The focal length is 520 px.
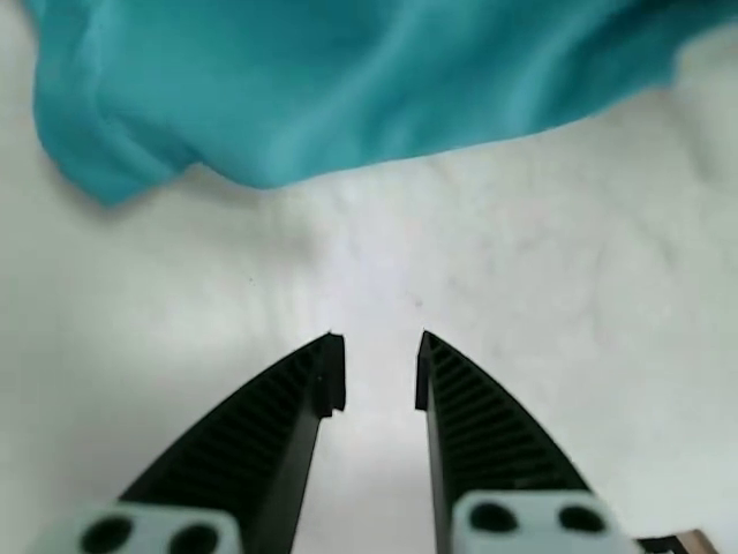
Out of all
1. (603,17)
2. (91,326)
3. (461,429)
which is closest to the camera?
(461,429)

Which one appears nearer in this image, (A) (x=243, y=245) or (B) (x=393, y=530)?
(A) (x=243, y=245)

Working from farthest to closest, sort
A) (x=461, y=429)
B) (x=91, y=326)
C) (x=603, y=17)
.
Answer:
1. (x=91, y=326)
2. (x=603, y=17)
3. (x=461, y=429)

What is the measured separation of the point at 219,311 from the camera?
168mm

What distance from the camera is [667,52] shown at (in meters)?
0.132

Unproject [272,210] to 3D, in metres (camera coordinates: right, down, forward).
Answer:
(-0.028, -0.020, 0.155)

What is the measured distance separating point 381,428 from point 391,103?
110 mm

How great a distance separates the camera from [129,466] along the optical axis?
19.4 centimetres

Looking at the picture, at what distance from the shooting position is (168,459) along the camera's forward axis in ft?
0.292

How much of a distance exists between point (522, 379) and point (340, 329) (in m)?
0.064

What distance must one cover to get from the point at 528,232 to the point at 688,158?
48mm

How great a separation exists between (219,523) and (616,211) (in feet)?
0.442

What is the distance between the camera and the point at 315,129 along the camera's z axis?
0.429 ft

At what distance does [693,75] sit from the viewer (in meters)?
0.139

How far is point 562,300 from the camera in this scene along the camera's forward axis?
0.540 feet

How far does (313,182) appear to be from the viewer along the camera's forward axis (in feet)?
0.498

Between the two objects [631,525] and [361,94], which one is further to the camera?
[631,525]

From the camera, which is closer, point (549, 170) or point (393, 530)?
point (549, 170)

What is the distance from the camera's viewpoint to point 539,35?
132 millimetres

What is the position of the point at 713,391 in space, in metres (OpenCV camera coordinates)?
(0.116, 0.039, 0.175)

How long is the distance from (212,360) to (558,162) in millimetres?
126

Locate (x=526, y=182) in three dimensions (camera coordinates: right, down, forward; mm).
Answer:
(46, -27, 151)

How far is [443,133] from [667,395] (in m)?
0.118
